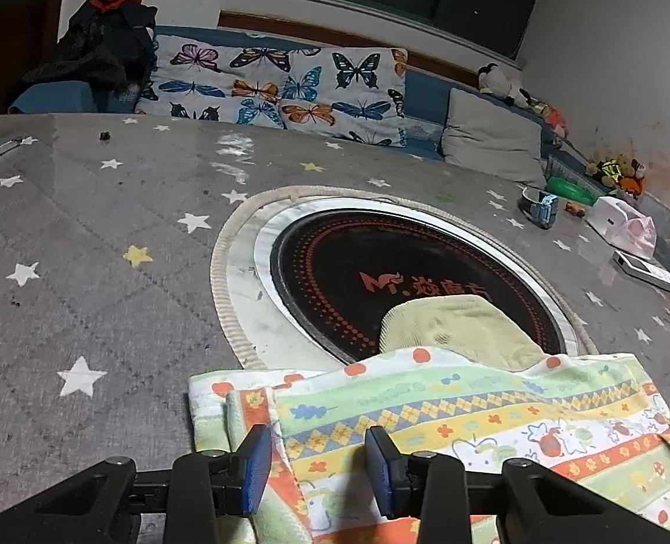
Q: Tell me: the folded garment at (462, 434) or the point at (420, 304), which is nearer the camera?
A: The folded garment at (462, 434).
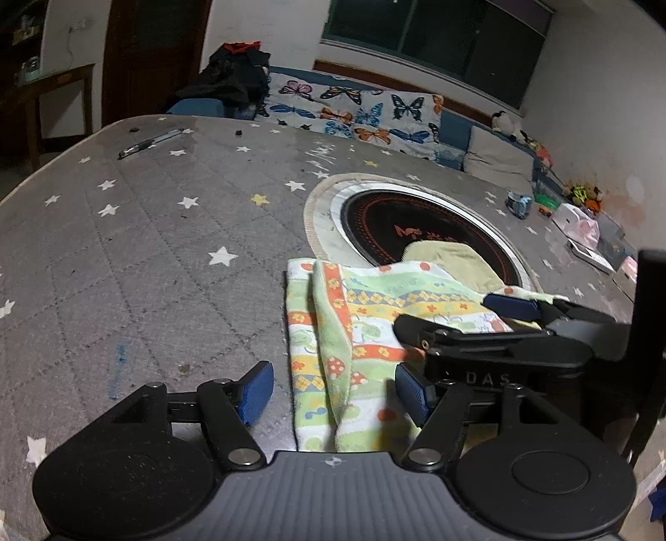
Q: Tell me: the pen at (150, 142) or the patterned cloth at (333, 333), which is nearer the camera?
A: The patterned cloth.
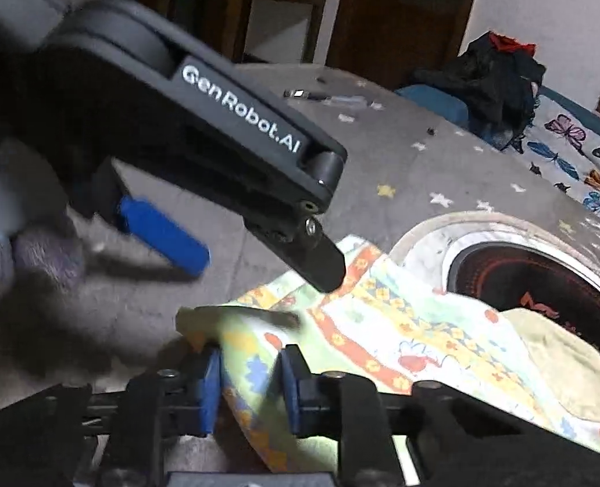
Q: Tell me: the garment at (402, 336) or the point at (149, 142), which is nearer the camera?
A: The point at (149, 142).
